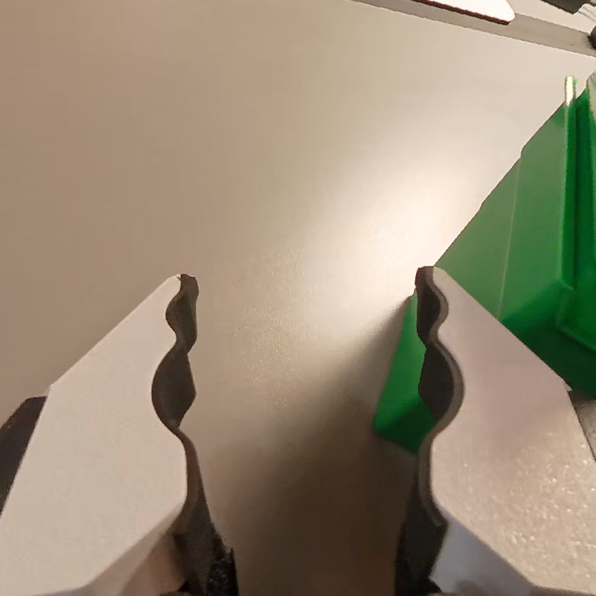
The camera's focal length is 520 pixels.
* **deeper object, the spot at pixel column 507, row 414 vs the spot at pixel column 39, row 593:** spot at pixel column 507, row 414
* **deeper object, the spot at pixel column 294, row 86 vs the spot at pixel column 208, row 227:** spot at pixel column 294, row 86
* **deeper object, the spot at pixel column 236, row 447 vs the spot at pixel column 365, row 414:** spot at pixel column 365, row 414
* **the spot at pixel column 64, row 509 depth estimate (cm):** 7
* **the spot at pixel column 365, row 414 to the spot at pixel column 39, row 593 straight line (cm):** 14
